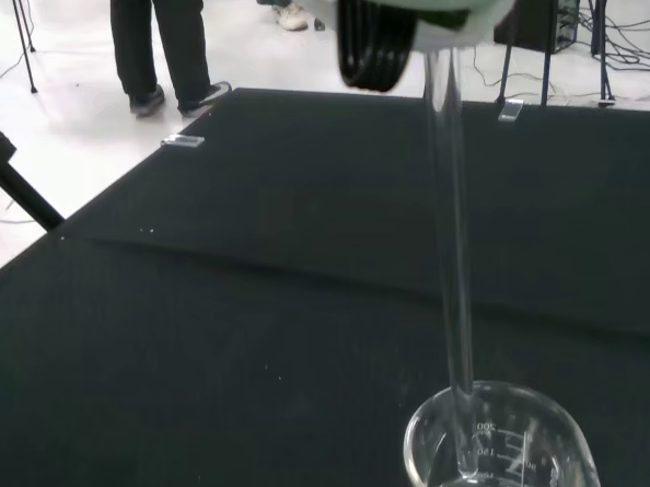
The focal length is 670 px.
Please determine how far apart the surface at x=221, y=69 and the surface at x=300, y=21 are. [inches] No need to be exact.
24 in.
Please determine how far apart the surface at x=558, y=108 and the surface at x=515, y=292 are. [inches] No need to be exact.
12 in.
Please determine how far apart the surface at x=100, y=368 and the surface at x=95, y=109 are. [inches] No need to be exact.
100 in.
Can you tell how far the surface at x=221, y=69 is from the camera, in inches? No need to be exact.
119 in.
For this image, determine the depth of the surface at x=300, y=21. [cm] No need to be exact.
340 cm.
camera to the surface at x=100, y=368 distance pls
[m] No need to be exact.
0.45 m.
